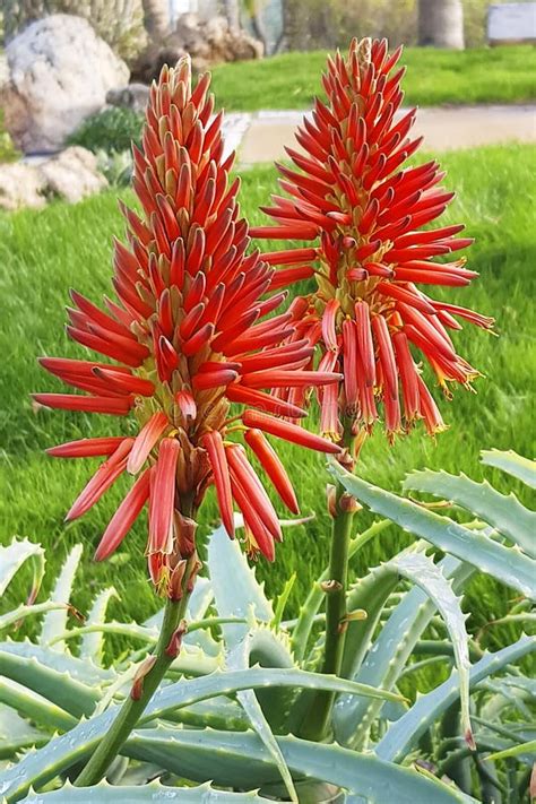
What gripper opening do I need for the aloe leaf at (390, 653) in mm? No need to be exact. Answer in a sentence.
I'd put it at 36 millimeters.

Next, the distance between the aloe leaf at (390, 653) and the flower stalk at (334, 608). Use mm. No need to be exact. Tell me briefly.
Roughly 89 millimeters in a straight line.

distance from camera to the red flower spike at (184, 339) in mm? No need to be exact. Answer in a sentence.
Its depth is about 592 millimeters.

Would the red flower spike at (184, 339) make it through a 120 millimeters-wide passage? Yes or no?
no

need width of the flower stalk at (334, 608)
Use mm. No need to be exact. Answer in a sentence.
I'd estimate 11 millimeters.

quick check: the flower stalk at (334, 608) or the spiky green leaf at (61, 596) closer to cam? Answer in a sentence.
It's the flower stalk.

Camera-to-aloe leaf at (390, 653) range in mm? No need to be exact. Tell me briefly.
Roughly 791 millimeters from the viewpoint.

